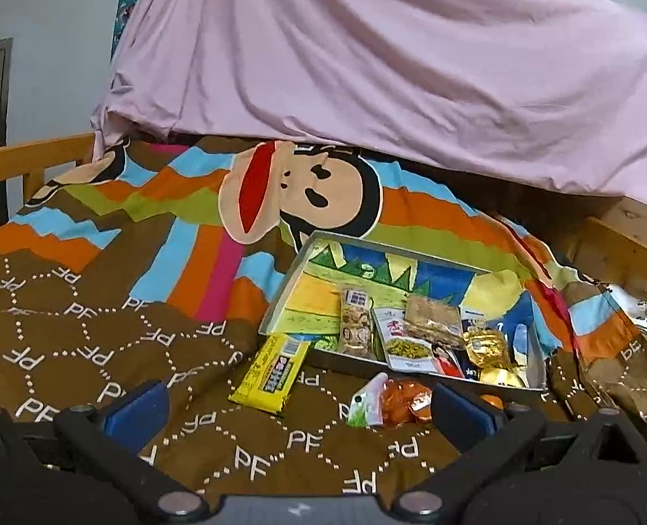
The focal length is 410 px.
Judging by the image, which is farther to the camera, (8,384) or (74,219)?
(74,219)

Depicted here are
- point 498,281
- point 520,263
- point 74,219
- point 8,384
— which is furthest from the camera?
point 520,263

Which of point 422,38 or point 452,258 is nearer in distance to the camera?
point 452,258

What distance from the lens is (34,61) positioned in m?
1.046

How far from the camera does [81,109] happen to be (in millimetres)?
1107

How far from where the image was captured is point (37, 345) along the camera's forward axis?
0.307m

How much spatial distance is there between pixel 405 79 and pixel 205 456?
0.789m

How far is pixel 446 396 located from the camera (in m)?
0.127

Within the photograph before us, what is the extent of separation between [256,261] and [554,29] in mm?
774

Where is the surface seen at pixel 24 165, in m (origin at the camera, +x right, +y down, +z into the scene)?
(-0.525, -0.182, 0.572)

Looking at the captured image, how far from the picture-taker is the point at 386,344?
47.9 cm

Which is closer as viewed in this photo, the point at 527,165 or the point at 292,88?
the point at 527,165

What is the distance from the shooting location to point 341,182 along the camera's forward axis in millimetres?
752

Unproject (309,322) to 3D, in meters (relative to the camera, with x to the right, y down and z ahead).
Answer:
(-0.018, 0.080, 0.538)

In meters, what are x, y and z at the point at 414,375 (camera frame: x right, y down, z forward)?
(0.101, 0.124, 0.433)

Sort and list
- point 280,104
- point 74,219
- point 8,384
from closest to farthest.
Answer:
point 8,384, point 74,219, point 280,104

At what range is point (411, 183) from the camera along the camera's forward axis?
77.4 centimetres

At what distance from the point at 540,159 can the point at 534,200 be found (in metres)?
0.266

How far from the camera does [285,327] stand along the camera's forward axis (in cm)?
52.5

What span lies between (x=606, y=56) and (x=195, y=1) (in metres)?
0.982

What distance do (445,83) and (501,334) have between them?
0.525 meters

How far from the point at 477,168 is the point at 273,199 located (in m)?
0.416

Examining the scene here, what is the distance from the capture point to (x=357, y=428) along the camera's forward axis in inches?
14.75
